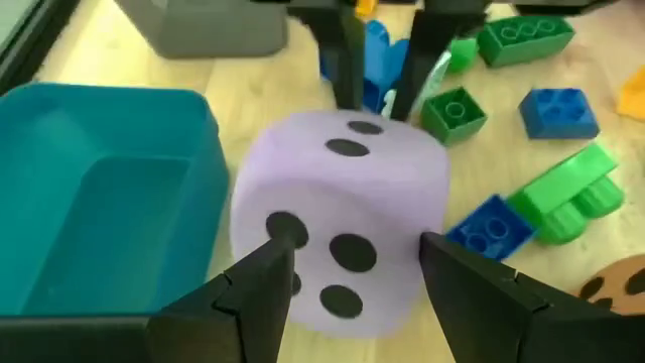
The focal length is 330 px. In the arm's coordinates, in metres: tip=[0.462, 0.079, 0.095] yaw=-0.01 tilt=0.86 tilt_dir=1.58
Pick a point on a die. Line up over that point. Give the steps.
Die: pixel (341, 186)
Where the gripper would land: (355, 241)
Error right in the picture ≈ -0.004 m
Error up in the picture ≈ 0.011 m
Picture right, in the arm's axes = (cos(yaw), sin(yaw)) = (cos(-0.01), sin(-0.01)) = (1.000, -0.010)
Picture up, in the arm's axes = (-sin(yaw), cos(yaw)) = (0.010, 1.000)
Move = error right × picture right + error up × picture up = -0.004 × (1.000, -0.010) + 0.011 × (0.010, 1.000) = (-0.004, 0.011) m
New position = tip + move = (0.462, 0.079) + (-0.004, 0.011) = (0.458, 0.090) m
Length of the move = √((-0.004)² + 0.011²) = 0.012 m
Lined up before moving (within 0.02 m)? 0.012 < 0.02, so yes
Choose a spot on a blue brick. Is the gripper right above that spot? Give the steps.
Blue brick: pixel (494, 231)
Where the gripper would land: (355, 241)
Error right in the picture ≈ 0.087 m
Error up in the picture ≈ 0.033 m
Picture right, in the arm's axes = (cos(yaw), sin(yaw)) = (cos(-0.01), sin(-0.01)) = (1.000, -0.010)
Picture up, in the arm's axes = (-sin(yaw), cos(yaw)) = (0.010, 1.000)
Move = error right × picture right + error up × picture up = 0.087 × (1.000, -0.010) + 0.033 × (0.010, 1.000) = (0.087, 0.032) m
New position = tip + move = (0.462, 0.079) + (0.087, 0.032) = (0.549, 0.111) m
Length of the move = √(0.087² + 0.032²) = 0.093 m
Lined up (within 0.02 m)? 0.093 ≥ 0.02, so no
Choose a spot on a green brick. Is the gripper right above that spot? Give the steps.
Green brick: pixel (454, 117)
Where the gripper would land: (355, 241)
Error right in the picture ≈ 0.077 m
Error up in the picture ≈ 0.113 m
Picture right, in the arm's axes = (cos(yaw), sin(yaw)) = (cos(-0.01), sin(-0.01)) = (1.000, -0.010)
Picture up, in the arm's axes = (-sin(yaw), cos(yaw)) = (0.010, 1.000)
Move = error right × picture right + error up × picture up = 0.077 × (1.000, -0.010) + 0.113 × (0.010, 1.000) = (0.078, 0.112) m
New position = tip + move = (0.462, 0.079) + (0.078, 0.112) = (0.540, 0.191) m
Length of the move = √(0.078² + 0.112²) = 0.136 m
Lined up (within 0.02 m)? 0.136 ≥ 0.02, so no
